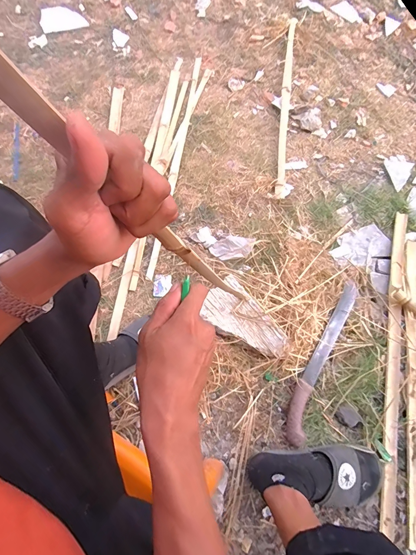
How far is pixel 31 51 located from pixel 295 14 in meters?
0.986

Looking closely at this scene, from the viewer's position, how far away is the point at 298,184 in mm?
897

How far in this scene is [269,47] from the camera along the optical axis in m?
1.082

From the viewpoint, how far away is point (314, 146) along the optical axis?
954 mm

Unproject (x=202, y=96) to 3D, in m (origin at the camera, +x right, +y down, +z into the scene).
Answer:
(-0.018, -0.613, 1.008)

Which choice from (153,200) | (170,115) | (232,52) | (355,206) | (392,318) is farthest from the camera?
(232,52)

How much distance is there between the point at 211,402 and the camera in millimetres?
673

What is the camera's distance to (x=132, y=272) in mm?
777

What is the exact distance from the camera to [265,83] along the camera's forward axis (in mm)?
1042

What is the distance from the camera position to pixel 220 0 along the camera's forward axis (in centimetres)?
116.8

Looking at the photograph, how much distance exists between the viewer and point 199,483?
25.3 centimetres

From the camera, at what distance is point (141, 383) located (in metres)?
0.264

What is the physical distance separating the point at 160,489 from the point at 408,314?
2.362ft

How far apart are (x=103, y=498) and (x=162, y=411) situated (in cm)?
17.4

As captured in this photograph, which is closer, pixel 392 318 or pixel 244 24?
pixel 392 318

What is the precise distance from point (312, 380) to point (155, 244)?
1.692 ft

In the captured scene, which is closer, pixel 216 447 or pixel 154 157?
pixel 216 447

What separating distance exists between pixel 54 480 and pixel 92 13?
58.89 inches

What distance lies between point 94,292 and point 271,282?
415mm

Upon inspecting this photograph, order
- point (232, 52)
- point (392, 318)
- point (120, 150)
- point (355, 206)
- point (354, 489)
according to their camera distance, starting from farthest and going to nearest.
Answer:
point (232, 52) > point (355, 206) > point (392, 318) > point (354, 489) > point (120, 150)

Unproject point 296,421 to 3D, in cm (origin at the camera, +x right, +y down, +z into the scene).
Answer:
(18.8, 30.4, 63.2)

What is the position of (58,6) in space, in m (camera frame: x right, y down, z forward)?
(-0.565, -1.025, 1.130)
